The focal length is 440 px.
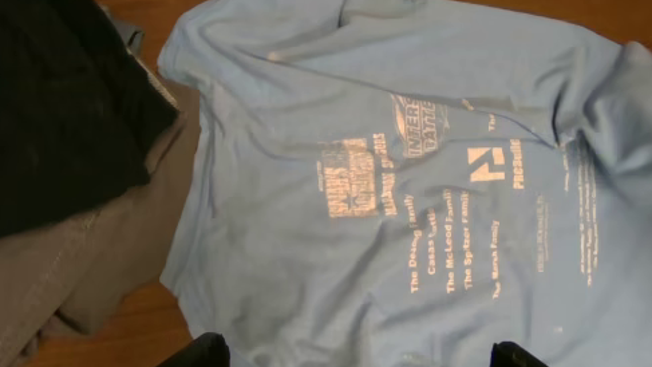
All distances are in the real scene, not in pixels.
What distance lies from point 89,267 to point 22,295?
0.04 meters

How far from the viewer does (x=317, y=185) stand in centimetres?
43.5

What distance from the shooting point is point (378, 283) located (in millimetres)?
435

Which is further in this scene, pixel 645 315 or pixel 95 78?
pixel 645 315

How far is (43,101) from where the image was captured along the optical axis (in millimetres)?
281

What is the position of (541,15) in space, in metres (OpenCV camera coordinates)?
(0.245, -0.191, 0.481)

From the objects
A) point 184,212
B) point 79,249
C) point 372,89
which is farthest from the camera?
point 372,89

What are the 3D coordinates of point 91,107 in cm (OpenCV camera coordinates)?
(-14.6, -4.7, 28.6)

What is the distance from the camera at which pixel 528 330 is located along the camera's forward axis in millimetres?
451

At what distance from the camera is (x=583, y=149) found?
475mm

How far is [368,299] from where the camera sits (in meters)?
0.43

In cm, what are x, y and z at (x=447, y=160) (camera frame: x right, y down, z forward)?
(13.0, -2.5, 45.4)

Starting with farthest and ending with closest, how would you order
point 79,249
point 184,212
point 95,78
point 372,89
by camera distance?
point 372,89 → point 184,212 → point 79,249 → point 95,78

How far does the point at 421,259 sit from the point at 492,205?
0.10m

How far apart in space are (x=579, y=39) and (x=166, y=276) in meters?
0.51

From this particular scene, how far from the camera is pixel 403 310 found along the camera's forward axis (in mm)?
437

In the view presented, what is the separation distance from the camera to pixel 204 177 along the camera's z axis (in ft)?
1.39

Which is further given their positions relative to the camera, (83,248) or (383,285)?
(383,285)

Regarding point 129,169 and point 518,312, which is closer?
point 129,169

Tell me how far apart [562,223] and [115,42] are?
45.8 centimetres

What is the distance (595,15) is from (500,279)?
32.8cm

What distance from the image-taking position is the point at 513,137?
0.47 metres

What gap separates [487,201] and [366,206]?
0.14m
